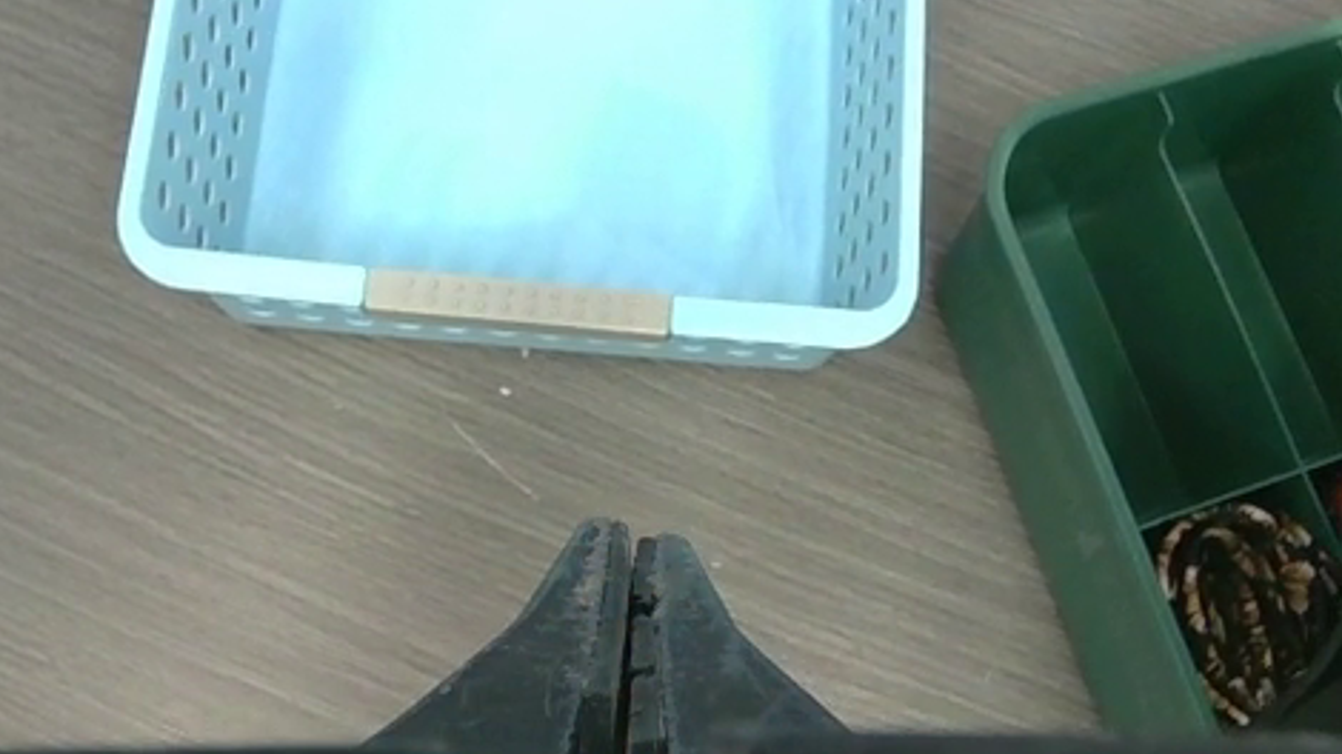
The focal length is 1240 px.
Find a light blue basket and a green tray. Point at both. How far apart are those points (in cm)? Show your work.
Light blue basket: pixel (532, 109), depth: about 41.8 cm
Green tray: pixel (1289, 267), depth: about 40.6 cm
Gap across the image: about 25.7 cm
Depth gap = 41.8 - 40.6 = 1.2 cm
Straight-line distance = sqrt(gap across the image^2 + depth gap^2) = sqrt(25.7^2 + 1.2^2) = 25.7 cm
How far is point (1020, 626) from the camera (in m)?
0.392
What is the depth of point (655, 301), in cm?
32.0
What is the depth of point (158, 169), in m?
0.326
